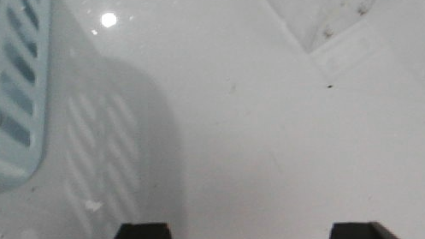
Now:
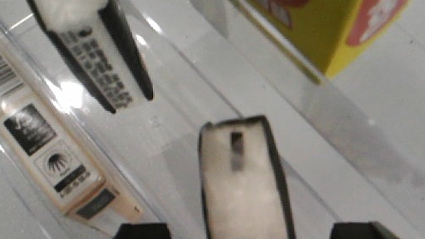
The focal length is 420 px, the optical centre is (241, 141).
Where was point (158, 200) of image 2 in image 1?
out of view
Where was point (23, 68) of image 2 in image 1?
out of view
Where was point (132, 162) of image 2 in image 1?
out of view
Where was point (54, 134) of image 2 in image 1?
out of view
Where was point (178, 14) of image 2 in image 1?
out of view
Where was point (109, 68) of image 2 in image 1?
out of view
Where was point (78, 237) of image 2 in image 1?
out of view
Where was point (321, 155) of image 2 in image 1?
out of view
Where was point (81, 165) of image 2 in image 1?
out of view
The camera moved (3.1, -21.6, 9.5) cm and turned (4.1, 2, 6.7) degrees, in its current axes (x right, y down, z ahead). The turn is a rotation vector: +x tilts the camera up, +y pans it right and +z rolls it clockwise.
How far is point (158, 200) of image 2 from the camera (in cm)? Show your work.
Same point in image 1: out of view, so can't triangulate
Estimated depth ≈ 26.7 cm
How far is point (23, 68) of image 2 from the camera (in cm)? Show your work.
Same point in image 1: out of view, so can't triangulate
Estimated depth ≈ 20.3 cm
